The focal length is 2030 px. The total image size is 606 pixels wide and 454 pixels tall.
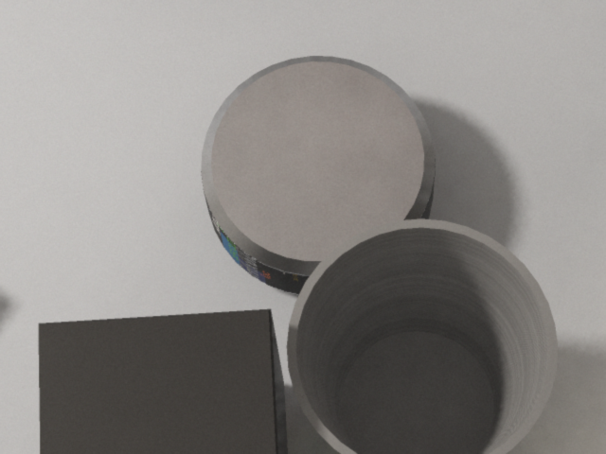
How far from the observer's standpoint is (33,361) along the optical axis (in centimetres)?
75.0

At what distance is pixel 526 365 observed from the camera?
2.249 feet

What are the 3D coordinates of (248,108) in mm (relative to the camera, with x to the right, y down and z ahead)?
(-20, -43, 741)

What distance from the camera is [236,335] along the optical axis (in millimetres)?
647

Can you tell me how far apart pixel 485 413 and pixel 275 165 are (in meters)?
0.118

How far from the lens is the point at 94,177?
77.2 cm

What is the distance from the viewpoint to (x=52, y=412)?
641mm

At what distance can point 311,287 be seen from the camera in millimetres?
666

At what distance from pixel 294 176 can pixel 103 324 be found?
0.114 metres

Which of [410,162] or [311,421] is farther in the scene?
[410,162]

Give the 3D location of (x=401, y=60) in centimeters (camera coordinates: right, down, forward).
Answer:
(3.8, -6.4, 78.3)

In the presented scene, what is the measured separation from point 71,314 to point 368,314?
4.52 inches

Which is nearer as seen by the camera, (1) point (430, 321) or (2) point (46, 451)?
(2) point (46, 451)

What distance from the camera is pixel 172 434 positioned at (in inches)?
25.11

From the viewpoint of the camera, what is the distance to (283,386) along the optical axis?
734mm

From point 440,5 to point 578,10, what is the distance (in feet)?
0.174
